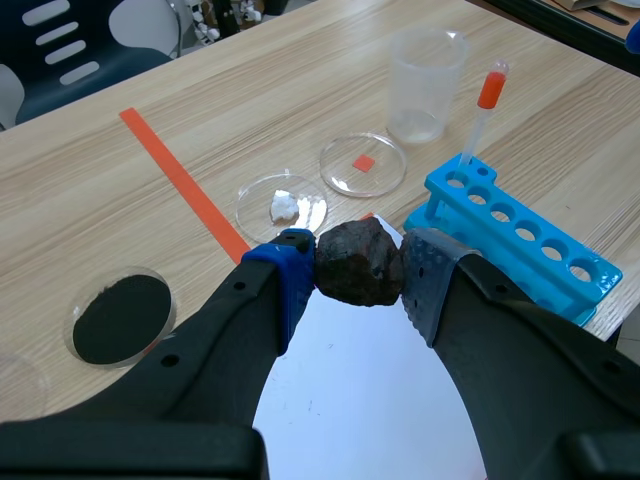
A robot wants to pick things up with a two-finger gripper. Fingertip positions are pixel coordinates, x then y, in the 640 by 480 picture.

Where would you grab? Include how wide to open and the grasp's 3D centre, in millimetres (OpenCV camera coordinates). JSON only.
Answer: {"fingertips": [[380, 68], [467, 79]], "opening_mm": 90, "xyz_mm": [104, -180, 406]}

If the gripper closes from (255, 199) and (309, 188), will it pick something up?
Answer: No

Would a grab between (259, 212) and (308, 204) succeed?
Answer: Yes

